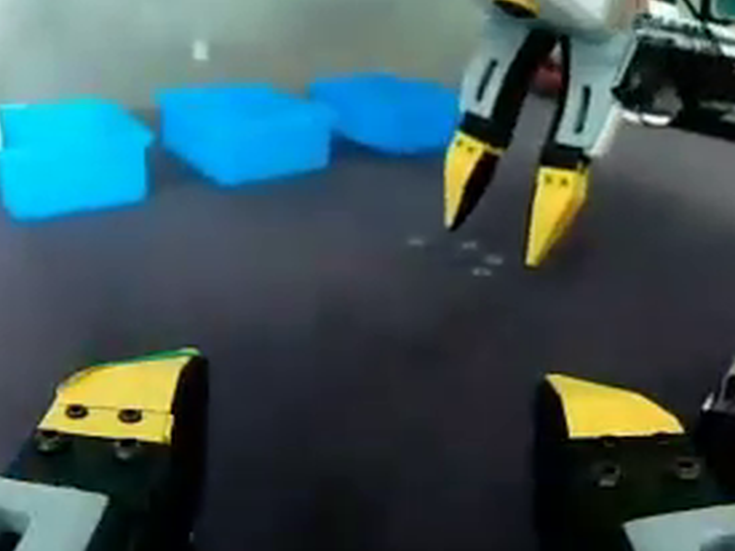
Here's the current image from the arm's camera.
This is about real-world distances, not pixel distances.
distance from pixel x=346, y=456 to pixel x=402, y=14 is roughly 87.2 centimeters
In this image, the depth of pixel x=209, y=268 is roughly 32.1 centimeters.
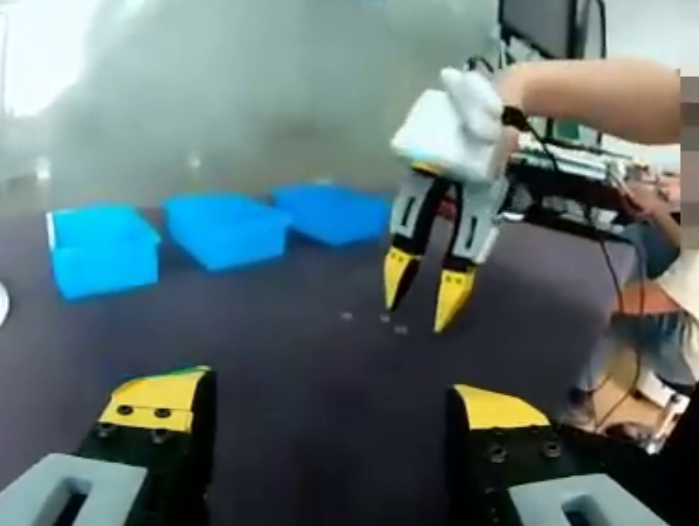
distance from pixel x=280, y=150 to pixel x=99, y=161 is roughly 40.1 centimeters
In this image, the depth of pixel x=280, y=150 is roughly 84.9 centimeters.
